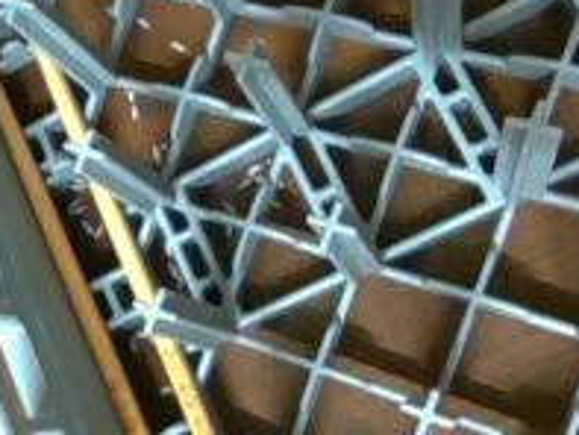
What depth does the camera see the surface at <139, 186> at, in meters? 0.332 m
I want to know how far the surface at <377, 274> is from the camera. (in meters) 0.341 m
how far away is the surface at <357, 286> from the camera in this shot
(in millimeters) 335 mm
